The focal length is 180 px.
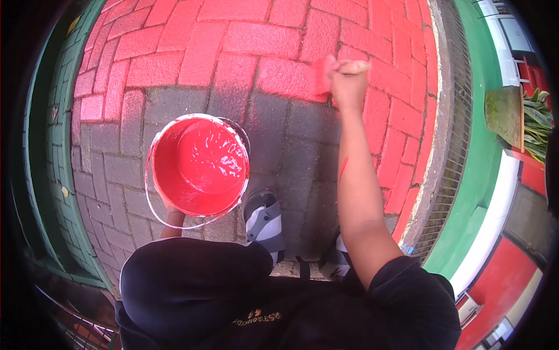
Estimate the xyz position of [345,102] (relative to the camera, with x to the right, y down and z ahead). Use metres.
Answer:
(0.111, -0.135, 0.307)

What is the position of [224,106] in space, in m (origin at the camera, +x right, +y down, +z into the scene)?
(-0.157, -0.171, 0.414)

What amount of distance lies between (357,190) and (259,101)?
31.6cm

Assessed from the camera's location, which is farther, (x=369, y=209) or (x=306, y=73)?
(x=306, y=73)

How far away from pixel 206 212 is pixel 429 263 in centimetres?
132.6

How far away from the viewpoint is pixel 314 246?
58.4 centimetres

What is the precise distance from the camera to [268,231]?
47.9cm

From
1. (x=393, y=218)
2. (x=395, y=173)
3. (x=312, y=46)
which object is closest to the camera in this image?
(x=312, y=46)

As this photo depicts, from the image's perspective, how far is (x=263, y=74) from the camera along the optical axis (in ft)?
1.346

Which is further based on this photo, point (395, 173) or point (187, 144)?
point (395, 173)

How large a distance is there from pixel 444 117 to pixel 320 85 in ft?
2.190

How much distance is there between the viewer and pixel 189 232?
0.502 m

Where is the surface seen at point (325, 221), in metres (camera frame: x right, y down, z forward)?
(0.127, 0.154, 0.560)

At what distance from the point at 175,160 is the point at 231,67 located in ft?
0.885

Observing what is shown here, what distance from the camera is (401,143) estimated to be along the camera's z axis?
0.535 meters

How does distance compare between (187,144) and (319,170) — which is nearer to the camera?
(187,144)

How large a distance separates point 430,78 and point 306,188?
2.306 ft

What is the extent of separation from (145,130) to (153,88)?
125mm

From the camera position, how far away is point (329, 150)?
0.495m

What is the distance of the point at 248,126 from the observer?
44.2 cm

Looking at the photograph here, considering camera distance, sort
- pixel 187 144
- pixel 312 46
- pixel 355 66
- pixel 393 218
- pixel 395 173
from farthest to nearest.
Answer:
1. pixel 393 218
2. pixel 395 173
3. pixel 312 46
4. pixel 187 144
5. pixel 355 66

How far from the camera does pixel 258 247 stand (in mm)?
451

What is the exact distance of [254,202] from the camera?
1.576ft
